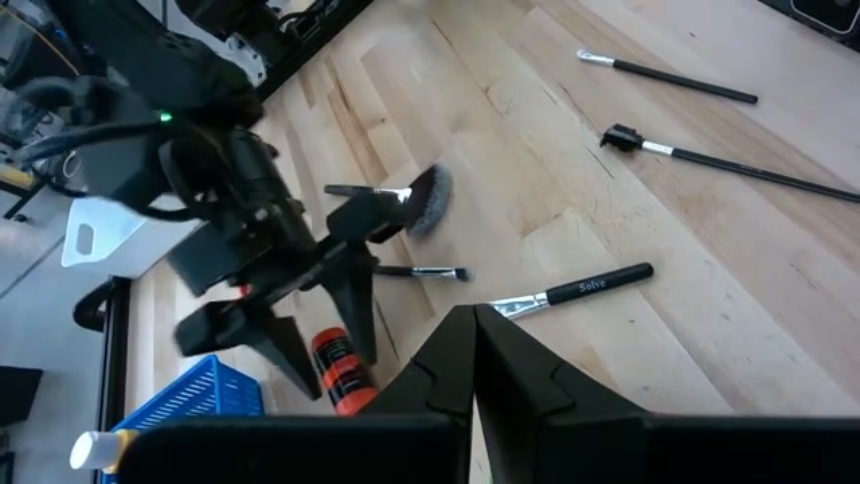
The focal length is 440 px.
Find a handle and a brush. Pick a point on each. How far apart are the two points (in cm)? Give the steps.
Handle: at (625, 276), depth ≈ 27.4 cm
Brush: at (425, 196), depth ≈ 37.5 cm
Offset in the image plane ≈ 14.2 cm
Depth offset = 37.5 - 27.4 = 10.1 cm
Total distance = √(offset in the image plane² + depth offset²) = √(14.2² + 10.1²) = 17.4 cm
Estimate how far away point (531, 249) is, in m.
0.322
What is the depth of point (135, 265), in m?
0.582
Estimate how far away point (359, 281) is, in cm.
31.0
